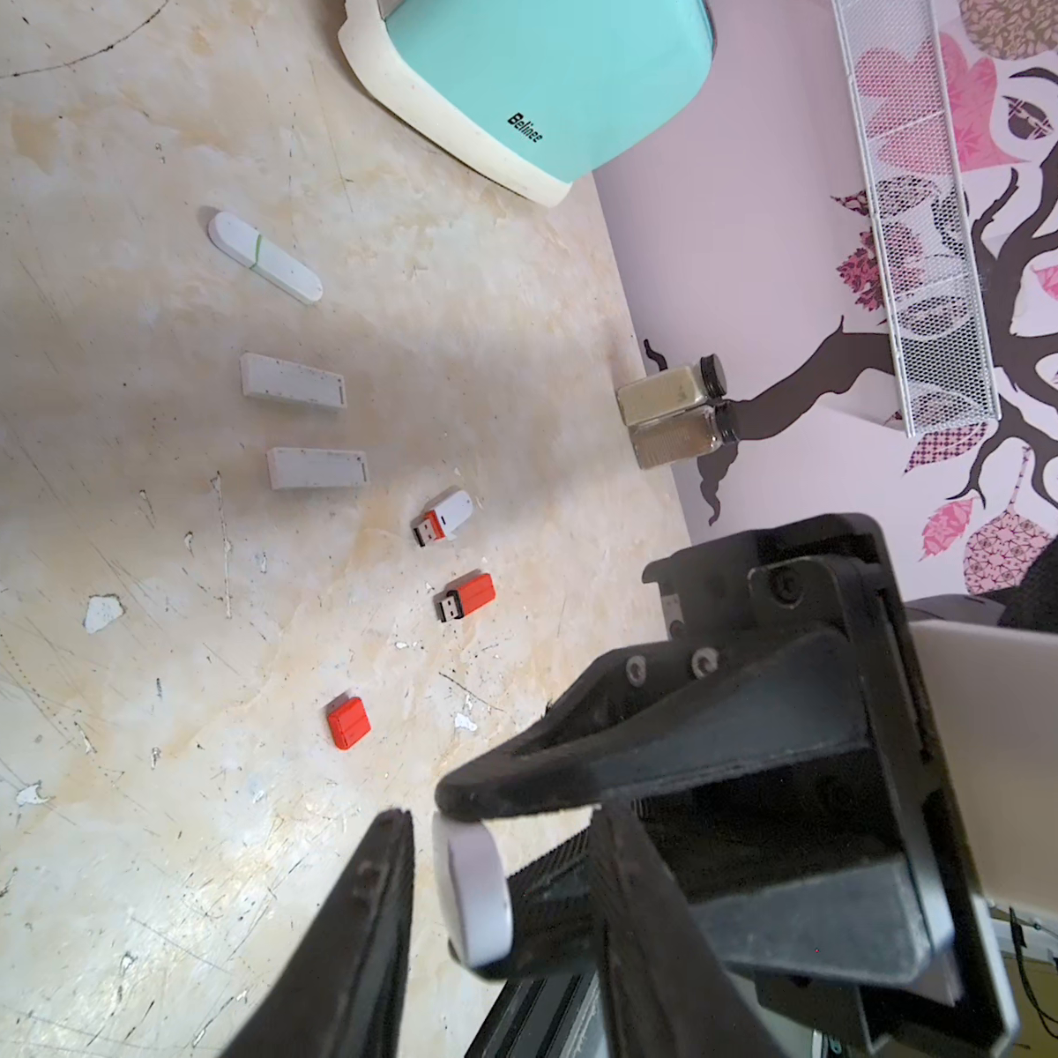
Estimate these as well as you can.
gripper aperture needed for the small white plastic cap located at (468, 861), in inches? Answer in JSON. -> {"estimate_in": 0.4}
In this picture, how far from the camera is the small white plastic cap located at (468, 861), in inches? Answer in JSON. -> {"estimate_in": 3.5}
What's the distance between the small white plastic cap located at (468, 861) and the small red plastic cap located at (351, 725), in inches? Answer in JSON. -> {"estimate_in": 8.0}
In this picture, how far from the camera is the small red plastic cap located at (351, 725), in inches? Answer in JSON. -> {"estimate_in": 10.9}
